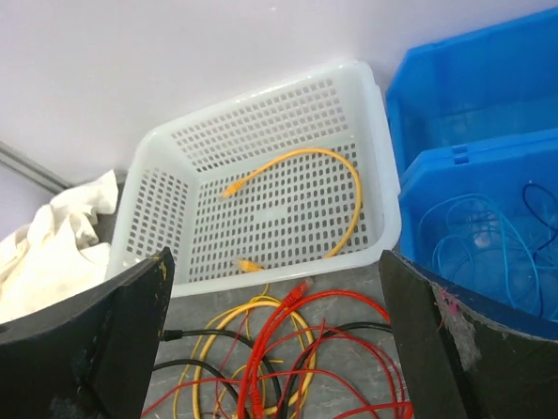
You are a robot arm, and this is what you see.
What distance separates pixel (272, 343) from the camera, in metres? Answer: 0.421
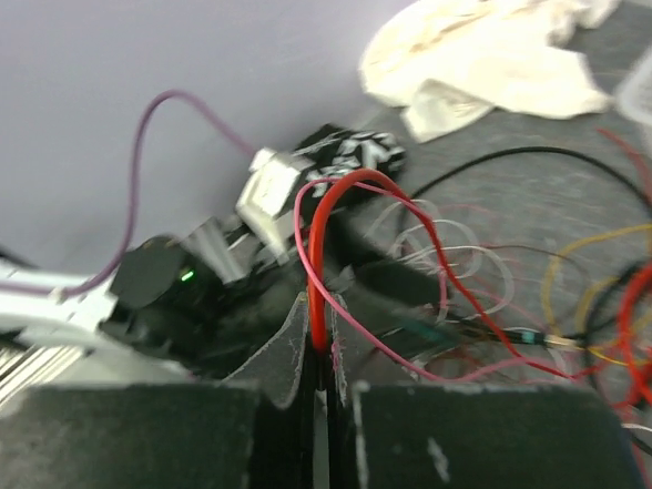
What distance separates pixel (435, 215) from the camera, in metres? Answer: 0.589
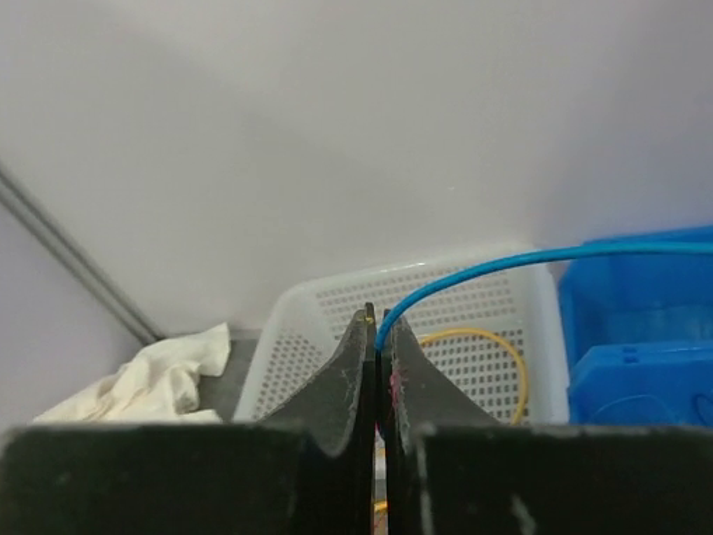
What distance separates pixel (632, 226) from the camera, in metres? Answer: 0.569
